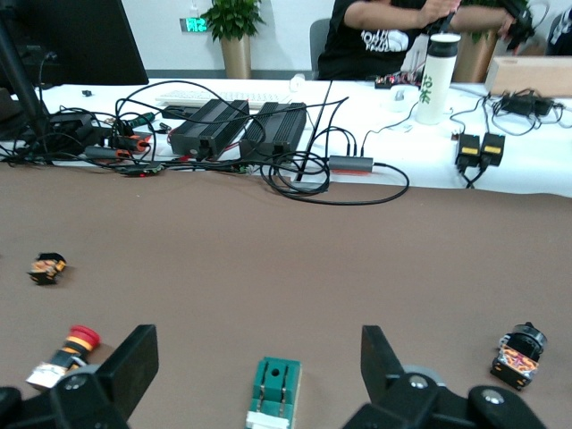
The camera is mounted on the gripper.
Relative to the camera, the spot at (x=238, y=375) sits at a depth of 40 centimetres.
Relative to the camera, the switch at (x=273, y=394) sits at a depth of 34 centimetres.
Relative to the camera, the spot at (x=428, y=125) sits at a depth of 94 centimetres.
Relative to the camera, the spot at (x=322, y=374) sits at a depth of 40 centimetres.
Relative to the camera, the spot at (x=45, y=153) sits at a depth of 86 centimetres.
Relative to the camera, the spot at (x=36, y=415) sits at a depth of 10 centimetres.
